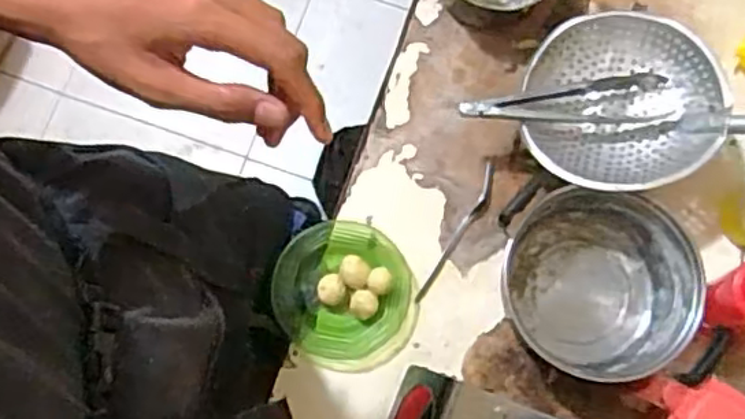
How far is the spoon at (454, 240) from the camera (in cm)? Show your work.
Edge pixels: (492, 161), (417, 303)
Physical size across the line of sight ≈ 18.5 cm
Size in pixels = √((492 - 417)² + (303 - 161)²) = 161 px
Focal length ≈ 770 px
Distance from the camera = focal length · physical size / size in pixels = 770 · 18.5 / 161 = 88.5 cm
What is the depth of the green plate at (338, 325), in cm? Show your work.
Edge pixels: (344, 220), (344, 371)
Physical size across the line of sight ≈ 16.5 cm
Size in pixels = 371 - 220 = 151 px
Distance from the camera = focal length · physical size / size in pixels = 770 · 16.5 / 151 = 84.1 cm
